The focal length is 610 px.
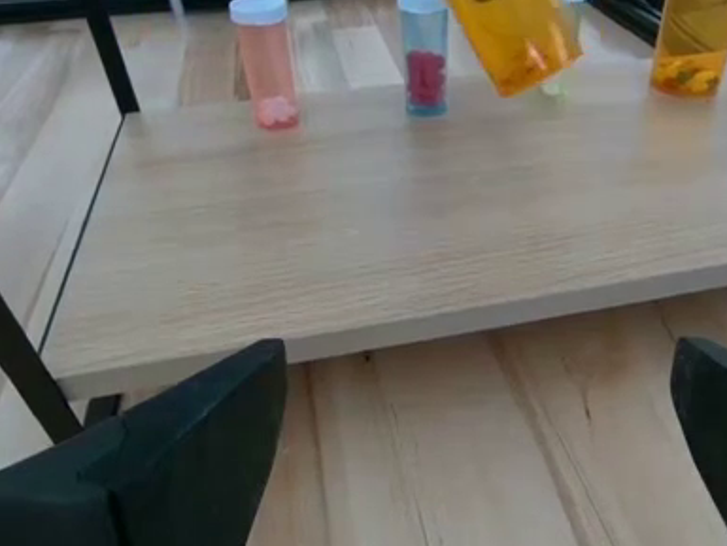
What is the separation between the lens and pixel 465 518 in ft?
0.702

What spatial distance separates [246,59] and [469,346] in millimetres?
186

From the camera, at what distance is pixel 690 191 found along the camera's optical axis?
0.920 ft

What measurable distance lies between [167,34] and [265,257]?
440 millimetres

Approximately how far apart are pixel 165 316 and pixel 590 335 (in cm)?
18.1

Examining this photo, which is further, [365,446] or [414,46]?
[414,46]

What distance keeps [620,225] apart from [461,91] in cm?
15.8

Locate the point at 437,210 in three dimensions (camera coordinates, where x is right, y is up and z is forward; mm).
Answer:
(34, 29, 281)

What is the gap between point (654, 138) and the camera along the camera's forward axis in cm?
32.1

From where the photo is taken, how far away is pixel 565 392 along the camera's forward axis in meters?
0.250

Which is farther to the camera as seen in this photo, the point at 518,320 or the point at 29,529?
the point at 518,320

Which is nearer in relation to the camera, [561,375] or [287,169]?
[561,375]

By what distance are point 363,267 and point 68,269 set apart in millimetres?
123

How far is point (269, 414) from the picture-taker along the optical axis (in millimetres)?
99

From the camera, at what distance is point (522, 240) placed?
26.0 cm

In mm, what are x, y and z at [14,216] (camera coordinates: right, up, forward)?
(-203, 34, 377)

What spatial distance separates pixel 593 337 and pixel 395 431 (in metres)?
0.102

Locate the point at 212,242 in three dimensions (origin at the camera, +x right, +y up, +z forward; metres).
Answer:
(-0.064, 0.013, 0.270)

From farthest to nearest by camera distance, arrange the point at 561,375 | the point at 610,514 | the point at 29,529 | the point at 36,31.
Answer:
the point at 36,31 → the point at 561,375 → the point at 610,514 → the point at 29,529

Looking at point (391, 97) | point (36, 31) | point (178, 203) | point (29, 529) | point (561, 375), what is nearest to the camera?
point (29, 529)

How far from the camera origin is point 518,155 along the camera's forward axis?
1.030 ft

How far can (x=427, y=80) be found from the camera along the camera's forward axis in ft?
1.102

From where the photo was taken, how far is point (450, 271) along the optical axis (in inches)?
9.77
